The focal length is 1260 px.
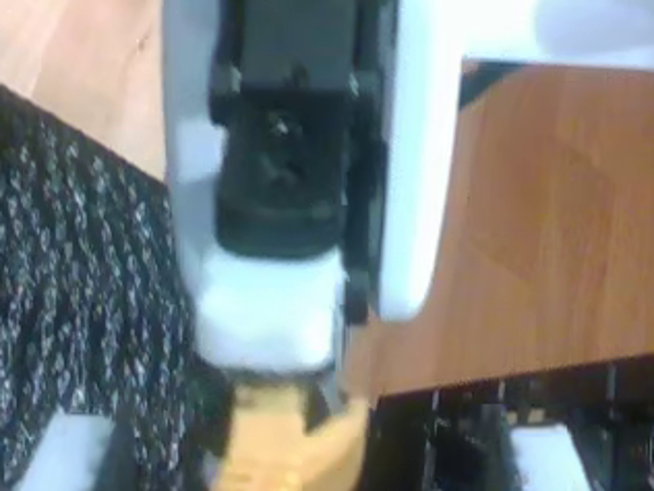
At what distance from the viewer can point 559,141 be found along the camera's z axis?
2.453 metres

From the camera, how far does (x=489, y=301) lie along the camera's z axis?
2.202 meters

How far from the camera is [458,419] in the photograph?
2.270ft

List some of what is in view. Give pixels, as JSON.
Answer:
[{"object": "yellow plug boot", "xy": [263, 489]}]

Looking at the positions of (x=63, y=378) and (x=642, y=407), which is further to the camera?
(x=642, y=407)

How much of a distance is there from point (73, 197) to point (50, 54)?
156mm

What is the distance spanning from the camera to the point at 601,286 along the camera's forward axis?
96.92 inches

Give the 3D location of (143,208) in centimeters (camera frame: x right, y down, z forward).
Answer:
(-8.1, -1.6, 55.4)

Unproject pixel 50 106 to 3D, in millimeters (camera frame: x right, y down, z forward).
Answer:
(-143, -72, 651)

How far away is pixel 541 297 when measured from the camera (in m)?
2.314

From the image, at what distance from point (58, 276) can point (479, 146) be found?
5.914 feet

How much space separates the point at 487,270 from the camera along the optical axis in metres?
2.214

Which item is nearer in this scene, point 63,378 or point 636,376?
point 63,378

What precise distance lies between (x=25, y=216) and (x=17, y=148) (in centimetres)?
2.9

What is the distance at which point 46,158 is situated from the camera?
523 millimetres

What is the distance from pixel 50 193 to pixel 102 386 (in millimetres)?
82

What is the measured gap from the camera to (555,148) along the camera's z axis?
243.9 centimetres
